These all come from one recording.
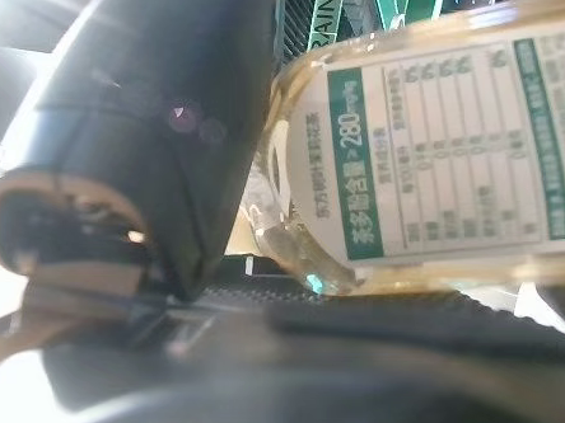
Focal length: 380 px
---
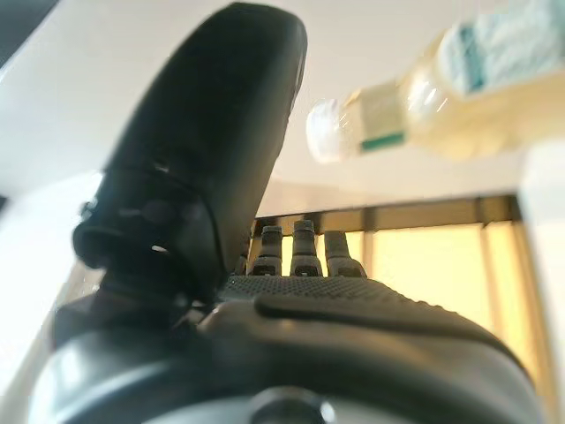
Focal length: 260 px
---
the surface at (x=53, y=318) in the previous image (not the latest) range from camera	0.052 m
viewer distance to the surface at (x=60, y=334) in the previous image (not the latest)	0.052 m
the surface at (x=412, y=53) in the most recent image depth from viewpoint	0.318 m
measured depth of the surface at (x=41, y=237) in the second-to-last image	0.054 m
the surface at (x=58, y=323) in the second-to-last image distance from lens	0.052 m
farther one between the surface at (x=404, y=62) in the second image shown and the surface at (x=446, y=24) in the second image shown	the surface at (x=404, y=62) in the second image shown
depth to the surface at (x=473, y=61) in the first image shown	0.076 m
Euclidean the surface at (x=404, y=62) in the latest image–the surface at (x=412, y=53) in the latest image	0.012 m
